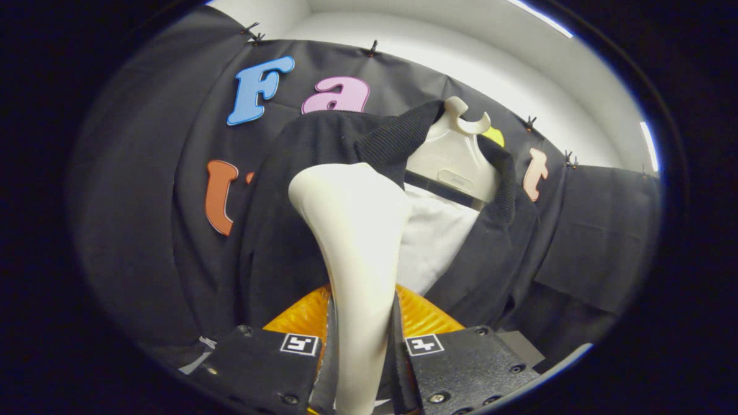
[INFO] the cream garment steamer at [356, 238] camera range: 4.8 inches.
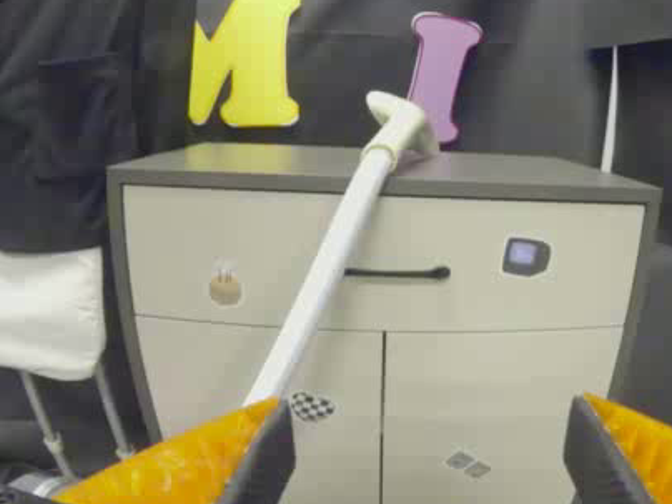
[INFO] the dark handle at [395, 273] camera range: 19.0 inches.
